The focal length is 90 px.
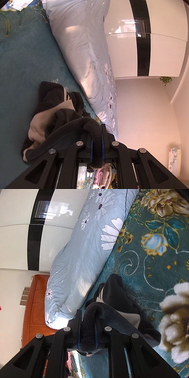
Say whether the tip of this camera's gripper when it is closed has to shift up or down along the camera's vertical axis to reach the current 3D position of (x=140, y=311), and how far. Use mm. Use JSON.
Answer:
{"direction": "down", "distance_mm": 27}

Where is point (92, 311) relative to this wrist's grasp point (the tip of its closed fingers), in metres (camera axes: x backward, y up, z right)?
(0.025, 0.011, 0.009)

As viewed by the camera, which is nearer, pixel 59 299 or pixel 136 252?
pixel 136 252

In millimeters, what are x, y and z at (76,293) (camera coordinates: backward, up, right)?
(-575, -64, -116)

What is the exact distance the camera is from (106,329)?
0.251ft

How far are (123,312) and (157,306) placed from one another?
0.082m

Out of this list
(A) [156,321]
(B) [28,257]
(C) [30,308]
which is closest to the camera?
(A) [156,321]

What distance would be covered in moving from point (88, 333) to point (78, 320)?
1.7 cm

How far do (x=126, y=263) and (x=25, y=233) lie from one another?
1.807 metres

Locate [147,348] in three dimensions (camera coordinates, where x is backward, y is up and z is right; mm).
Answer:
(-49, -51, 46)

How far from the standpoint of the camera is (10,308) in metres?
0.961

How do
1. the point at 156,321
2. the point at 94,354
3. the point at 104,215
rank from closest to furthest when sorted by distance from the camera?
the point at 156,321, the point at 104,215, the point at 94,354

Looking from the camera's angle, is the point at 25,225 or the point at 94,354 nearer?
the point at 94,354

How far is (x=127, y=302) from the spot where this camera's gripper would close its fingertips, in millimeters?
115

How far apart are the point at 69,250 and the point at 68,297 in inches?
29.50

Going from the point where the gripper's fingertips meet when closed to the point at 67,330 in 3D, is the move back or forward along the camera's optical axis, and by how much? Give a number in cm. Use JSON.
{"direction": "back", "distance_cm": 5.5}

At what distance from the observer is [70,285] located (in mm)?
840

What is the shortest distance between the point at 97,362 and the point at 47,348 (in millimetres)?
438

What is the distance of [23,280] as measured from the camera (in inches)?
57.53

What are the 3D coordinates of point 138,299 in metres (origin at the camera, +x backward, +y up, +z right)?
(-0.219, -0.040, 0.119)

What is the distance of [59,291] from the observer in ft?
3.169

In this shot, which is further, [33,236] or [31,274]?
[31,274]

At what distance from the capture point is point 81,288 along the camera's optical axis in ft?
1.719

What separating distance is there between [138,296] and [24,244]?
1.964 meters

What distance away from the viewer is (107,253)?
1.153 ft

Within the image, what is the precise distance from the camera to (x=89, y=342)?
0.250 feet

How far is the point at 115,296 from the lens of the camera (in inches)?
8.44
